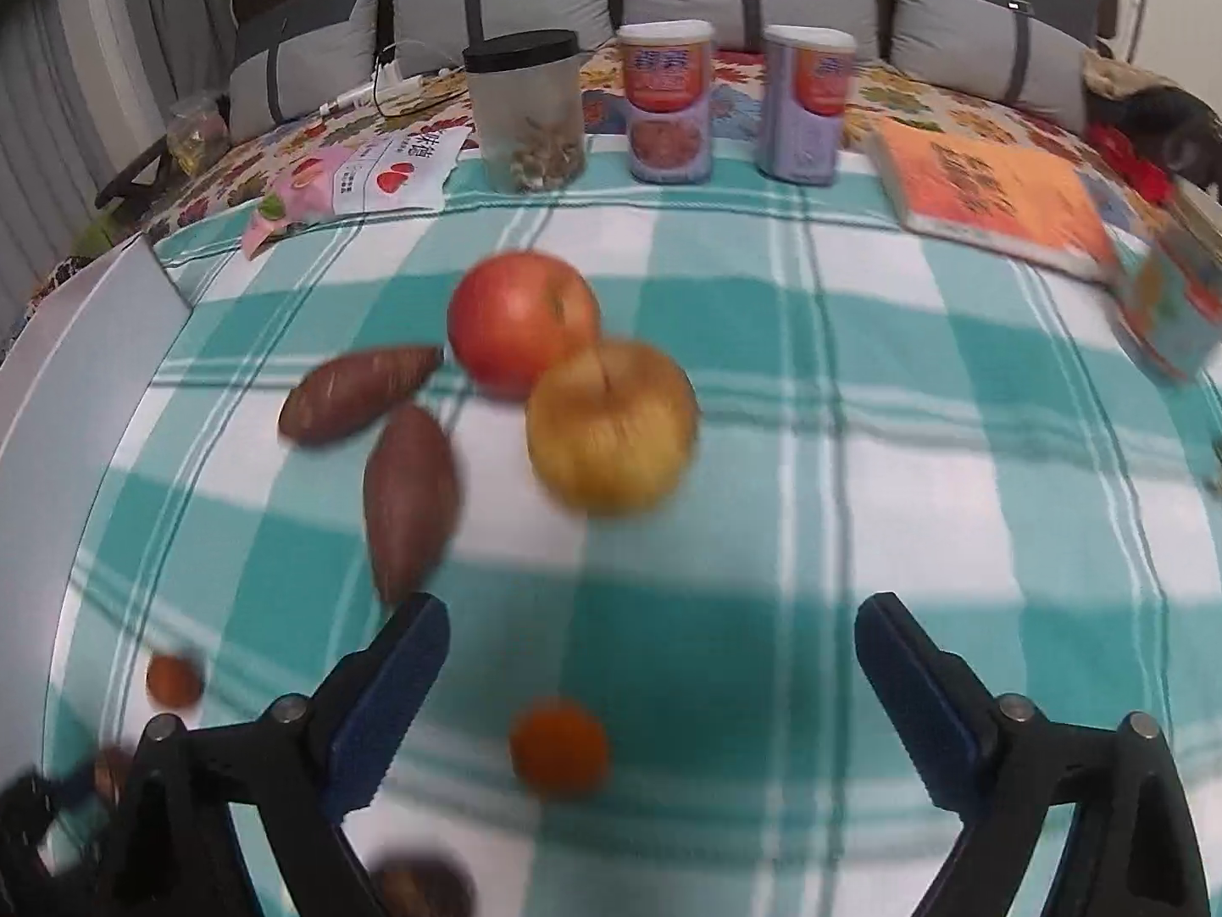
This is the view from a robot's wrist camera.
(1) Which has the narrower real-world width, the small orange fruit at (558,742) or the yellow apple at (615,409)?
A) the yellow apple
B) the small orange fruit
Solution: B
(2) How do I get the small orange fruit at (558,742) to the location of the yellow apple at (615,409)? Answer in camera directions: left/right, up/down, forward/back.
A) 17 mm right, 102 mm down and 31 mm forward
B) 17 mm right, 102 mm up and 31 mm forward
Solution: B
